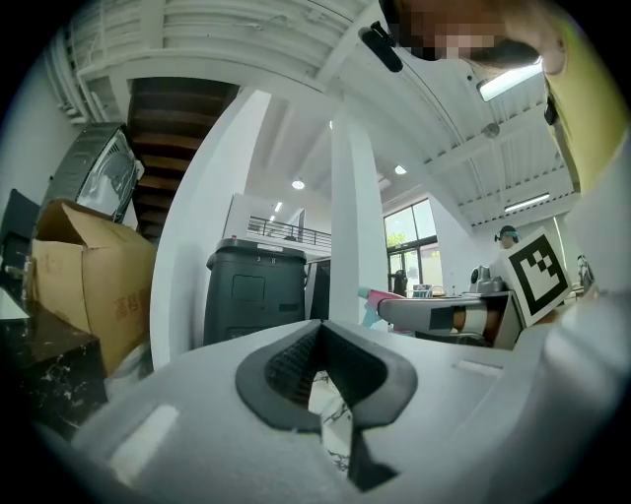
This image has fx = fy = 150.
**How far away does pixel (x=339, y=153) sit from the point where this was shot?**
94 cm

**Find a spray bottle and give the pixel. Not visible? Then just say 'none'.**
none

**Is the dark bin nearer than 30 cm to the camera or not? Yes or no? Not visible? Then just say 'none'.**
no

